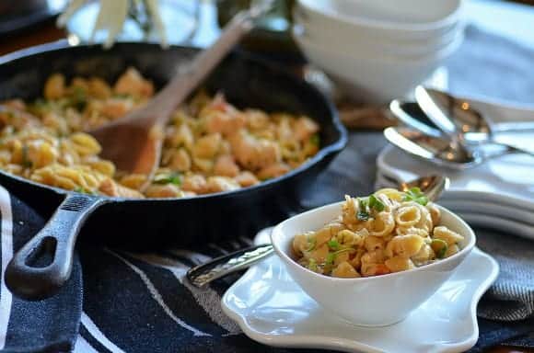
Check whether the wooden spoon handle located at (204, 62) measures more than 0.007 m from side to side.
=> Yep
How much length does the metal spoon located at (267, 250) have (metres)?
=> 0.188
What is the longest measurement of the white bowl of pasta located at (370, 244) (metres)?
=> 0.117
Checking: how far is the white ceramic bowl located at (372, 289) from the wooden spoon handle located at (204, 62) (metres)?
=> 0.378
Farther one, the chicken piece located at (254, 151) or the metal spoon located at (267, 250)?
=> chicken piece
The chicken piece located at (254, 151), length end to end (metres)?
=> 0.042
